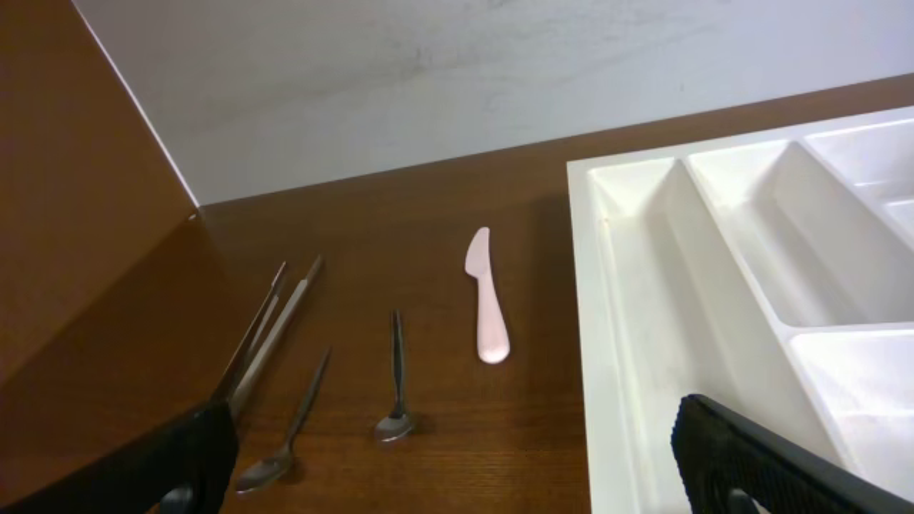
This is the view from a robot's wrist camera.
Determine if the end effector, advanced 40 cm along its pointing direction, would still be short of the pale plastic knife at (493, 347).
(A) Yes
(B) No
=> B
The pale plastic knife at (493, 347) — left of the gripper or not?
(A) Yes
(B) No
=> B
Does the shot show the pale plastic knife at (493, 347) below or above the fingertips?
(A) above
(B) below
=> A
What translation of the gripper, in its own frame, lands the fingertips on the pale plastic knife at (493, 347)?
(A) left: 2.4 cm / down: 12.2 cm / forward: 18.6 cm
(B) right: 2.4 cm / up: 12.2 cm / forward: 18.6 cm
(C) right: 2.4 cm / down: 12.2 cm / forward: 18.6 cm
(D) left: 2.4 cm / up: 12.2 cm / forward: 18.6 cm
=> C
